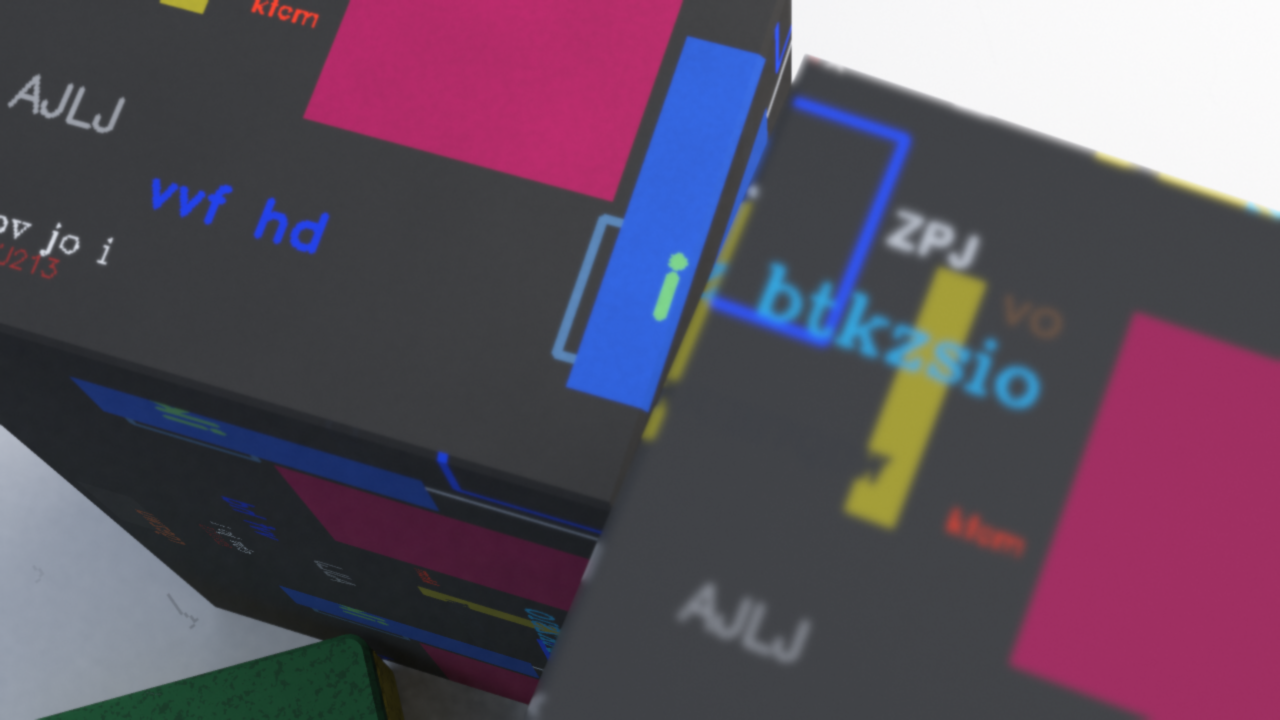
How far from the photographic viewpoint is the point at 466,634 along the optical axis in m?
0.335

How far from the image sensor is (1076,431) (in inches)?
5.48

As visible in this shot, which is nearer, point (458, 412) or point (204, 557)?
point (458, 412)

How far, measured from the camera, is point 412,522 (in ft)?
0.867

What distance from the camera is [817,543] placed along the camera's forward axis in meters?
0.138

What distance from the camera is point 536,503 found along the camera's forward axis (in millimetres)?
233

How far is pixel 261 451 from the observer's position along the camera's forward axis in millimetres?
253

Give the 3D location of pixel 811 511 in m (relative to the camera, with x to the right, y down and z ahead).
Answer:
(0.011, 0.010, 0.139)

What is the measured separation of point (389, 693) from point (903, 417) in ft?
0.828

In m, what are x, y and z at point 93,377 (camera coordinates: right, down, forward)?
(-0.063, 0.002, 0.244)

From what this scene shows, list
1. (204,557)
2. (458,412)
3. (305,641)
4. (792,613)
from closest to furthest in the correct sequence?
(792,613) → (458,412) → (204,557) → (305,641)

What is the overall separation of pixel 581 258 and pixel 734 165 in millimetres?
21

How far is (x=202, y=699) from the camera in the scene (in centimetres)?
36.6

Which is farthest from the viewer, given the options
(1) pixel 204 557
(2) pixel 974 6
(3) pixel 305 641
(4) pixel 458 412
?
(2) pixel 974 6

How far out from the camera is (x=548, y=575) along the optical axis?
0.269m

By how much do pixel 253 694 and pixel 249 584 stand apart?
0.069ft

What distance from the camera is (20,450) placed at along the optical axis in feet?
1.356

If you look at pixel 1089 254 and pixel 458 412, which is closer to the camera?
pixel 1089 254

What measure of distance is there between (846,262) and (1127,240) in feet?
0.062

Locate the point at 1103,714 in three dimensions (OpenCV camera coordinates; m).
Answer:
(0.029, 0.022, 0.133)

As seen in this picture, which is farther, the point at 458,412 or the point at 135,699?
the point at 135,699

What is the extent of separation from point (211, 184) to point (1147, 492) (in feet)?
0.439

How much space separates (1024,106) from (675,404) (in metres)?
0.296
